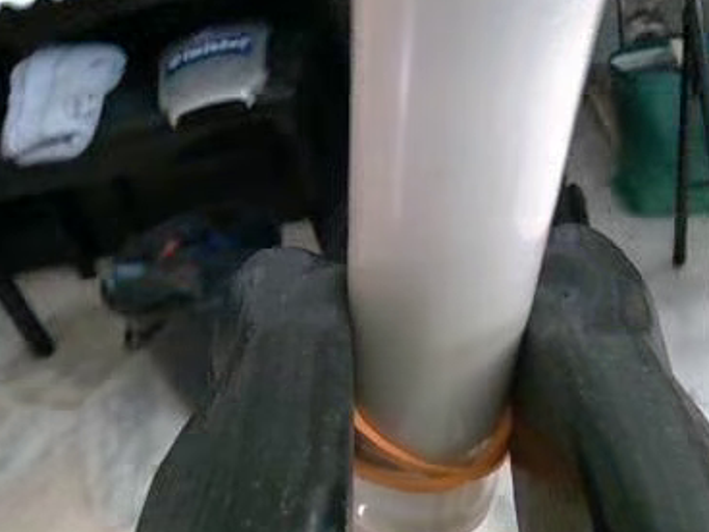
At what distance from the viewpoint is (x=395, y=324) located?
3.14 inches

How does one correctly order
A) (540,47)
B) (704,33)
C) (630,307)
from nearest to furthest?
(540,47) < (630,307) < (704,33)

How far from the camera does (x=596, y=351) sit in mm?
73

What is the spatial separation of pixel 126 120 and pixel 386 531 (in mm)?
1200

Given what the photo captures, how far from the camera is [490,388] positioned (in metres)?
0.084

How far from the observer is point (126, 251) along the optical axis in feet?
4.092

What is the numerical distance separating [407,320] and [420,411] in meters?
0.012

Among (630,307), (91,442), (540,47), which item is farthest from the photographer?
(91,442)

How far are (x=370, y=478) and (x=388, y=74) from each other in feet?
0.158

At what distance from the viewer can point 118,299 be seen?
1.161 metres

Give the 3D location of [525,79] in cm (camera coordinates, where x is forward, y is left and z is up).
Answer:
(6.4, -1.4, 1.5)

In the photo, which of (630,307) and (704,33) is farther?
(704,33)

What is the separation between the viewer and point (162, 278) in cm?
116.2

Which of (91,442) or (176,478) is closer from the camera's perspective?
(176,478)

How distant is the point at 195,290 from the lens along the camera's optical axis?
1.126m

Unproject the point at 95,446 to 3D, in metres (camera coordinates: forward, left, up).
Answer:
(1.309, 0.427, -0.297)

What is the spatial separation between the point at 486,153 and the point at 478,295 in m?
0.015

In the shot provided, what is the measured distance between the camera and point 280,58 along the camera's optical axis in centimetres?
123.0

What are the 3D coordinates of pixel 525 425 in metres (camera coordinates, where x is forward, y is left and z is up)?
(0.081, -0.018, -0.016)

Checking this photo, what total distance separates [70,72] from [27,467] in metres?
0.648

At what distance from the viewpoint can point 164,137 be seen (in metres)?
1.180

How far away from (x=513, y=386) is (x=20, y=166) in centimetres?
129.6
